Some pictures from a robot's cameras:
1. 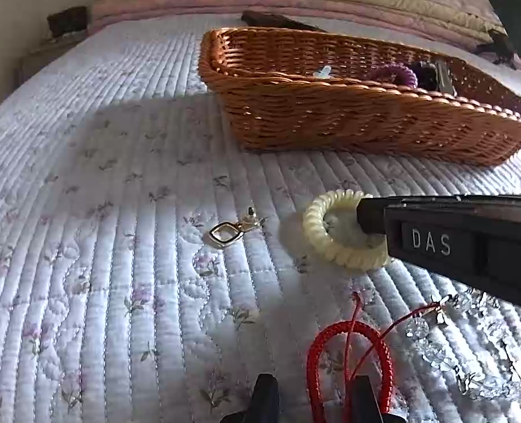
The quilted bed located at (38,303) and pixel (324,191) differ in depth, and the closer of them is the quilted bed located at (38,303).
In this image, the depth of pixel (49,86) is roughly forty-one centimetres.
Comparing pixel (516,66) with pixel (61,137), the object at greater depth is pixel (516,66).
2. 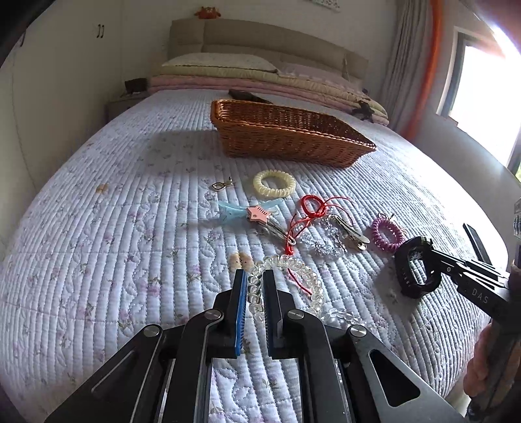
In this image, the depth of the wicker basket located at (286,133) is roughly twenty-five centimetres.
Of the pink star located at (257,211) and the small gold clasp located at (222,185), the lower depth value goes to the pink star.
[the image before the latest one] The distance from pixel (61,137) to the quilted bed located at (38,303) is eighteen centimetres.
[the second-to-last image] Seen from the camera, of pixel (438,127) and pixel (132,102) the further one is pixel (132,102).
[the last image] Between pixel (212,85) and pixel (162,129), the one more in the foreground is pixel (162,129).
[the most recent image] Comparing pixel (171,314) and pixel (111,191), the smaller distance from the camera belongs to pixel (171,314).
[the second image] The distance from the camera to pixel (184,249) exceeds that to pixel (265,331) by four centimetres.
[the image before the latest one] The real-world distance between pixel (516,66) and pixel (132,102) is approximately one hundred forty-seven centimetres.
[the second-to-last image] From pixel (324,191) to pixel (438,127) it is ten centimetres.
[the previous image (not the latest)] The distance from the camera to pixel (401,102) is nineteen centimetres.
